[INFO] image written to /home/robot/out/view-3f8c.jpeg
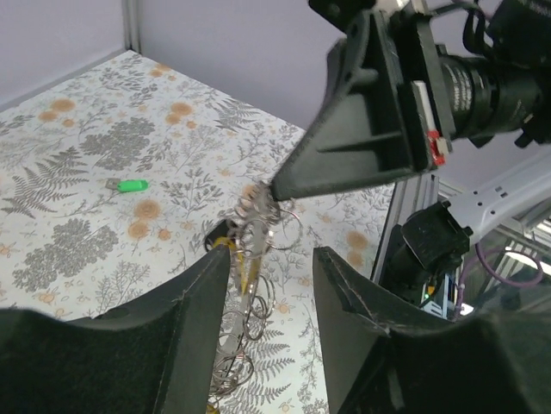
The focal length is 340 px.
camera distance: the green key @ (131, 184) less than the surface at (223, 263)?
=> no
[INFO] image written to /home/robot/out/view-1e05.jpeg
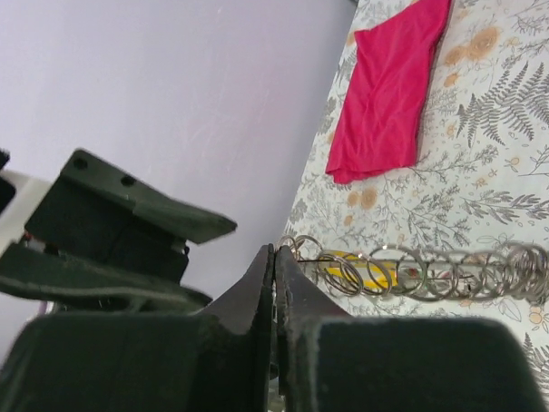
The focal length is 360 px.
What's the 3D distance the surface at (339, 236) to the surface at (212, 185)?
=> about 32.7 cm
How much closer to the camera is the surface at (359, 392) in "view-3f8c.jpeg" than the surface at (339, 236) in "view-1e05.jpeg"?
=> 54.6 cm
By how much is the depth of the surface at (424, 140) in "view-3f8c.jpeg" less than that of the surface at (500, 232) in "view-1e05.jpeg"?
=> 19.5 cm
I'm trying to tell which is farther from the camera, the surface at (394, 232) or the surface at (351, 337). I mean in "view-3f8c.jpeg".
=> the surface at (394, 232)
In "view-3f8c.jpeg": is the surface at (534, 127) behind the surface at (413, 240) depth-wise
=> no
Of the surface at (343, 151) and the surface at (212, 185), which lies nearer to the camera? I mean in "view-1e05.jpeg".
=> the surface at (343, 151)
